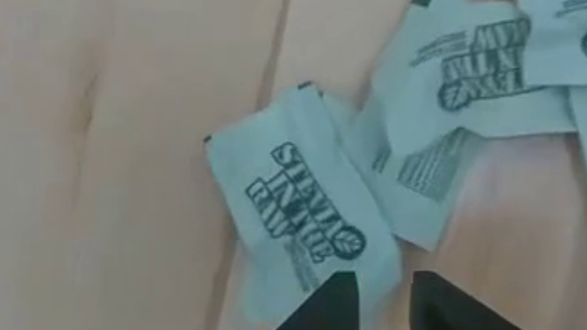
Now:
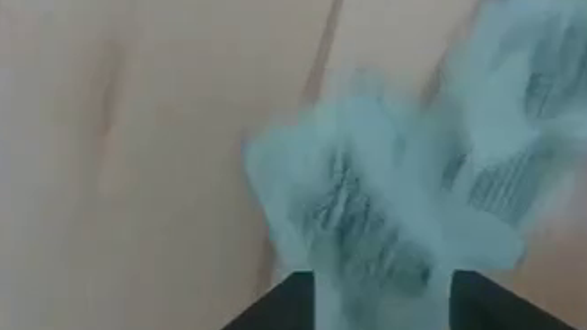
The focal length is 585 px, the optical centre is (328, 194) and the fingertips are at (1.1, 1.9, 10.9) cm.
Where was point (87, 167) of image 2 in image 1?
[70, 166]
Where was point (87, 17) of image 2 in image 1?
[66, 28]
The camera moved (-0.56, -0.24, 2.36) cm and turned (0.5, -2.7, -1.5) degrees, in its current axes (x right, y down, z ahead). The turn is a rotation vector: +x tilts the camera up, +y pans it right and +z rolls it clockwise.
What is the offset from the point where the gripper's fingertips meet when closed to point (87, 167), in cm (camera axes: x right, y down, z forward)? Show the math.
In image 1: (70, 166)
Lens distortion: small
With the camera's turn undone = (70, 166) rotated by (-0.5, 2.7, 1.5) degrees = (103, 165)
Shift in x = 103 - 87 = 16 px
Pixels from centre = 103 - 328 = -225 px
Depth = (focal length * move right - pixels from centre * move ahead) / shift = (585 * (-0.56) - (-225) * 2.36) / 16 = (-327.6 - (-531)) / 16 = 203.4 / 16 = 12.7 cm
Right of the camera = (x - centre x) * depth / focal length = (87 - 328) * 12.7 / 585 = -5.2 cm
Down from the camera = (y - centre y) * depth / focal length = (167 - 194) * 12.7 / 585 = -0.6 cm
Offset = (right, down, depth) - fingertips = (-5.2, -0.6, 12.7) - (1.1, 1.9, 10.9) = (-6.3, -2.5, 1.8) cm
Would the fingertips close on that exact spot? no
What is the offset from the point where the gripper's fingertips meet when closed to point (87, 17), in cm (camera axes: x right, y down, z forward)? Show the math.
In image 1: (66, 28)
Lens distortion: small
With the camera's turn undone = (66, 28) rotated by (-0.5, 2.7, 1.5) degrees = (103, 30)
Shift in x = 103 - 87 = 16 px
Pixels from centre = 103 - 328 = -225 px
Depth = (focal length * move right - pixels from centre * move ahead) / shift = (585 * (-0.56) - (-225) * 2.36) / 16 = (-327.6 - (-531)) / 16 = 203.4 / 16 = 12.7 cm
Right of the camera = (x - centre x) * depth / focal length = (87 - 328) * 12.7 / 585 = -5.2 cm
Down from the camera = (y - centre y) * depth / focal length = (17 - 194) * 12.7 / 585 = -3.8 cm
Offset = (right, down, depth) - fingertips = (-5.2, -3.8, 12.7) - (1.1, 1.9, 10.9) = (-6.3, -5.7, 1.8) cm
Would the fingertips close on that exact spot? no
